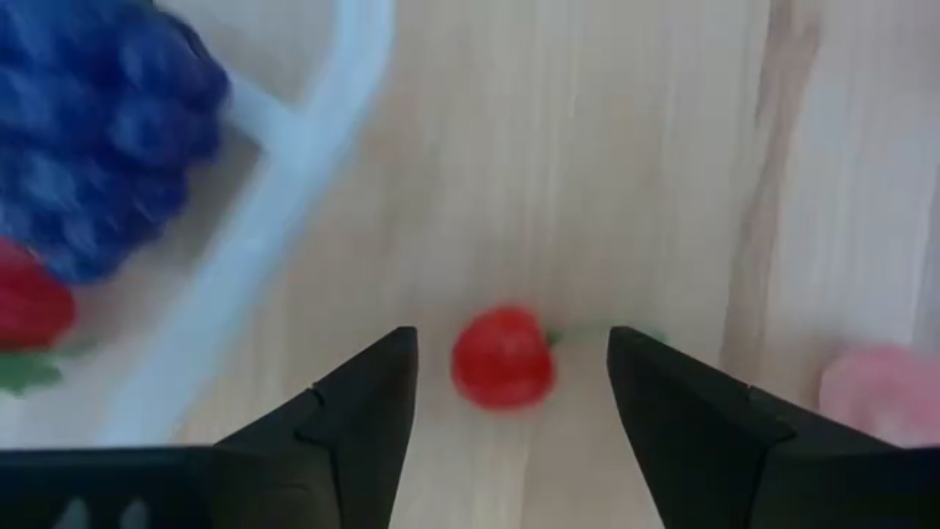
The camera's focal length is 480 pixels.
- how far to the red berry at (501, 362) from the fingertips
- Estimated at 0.4 cm.
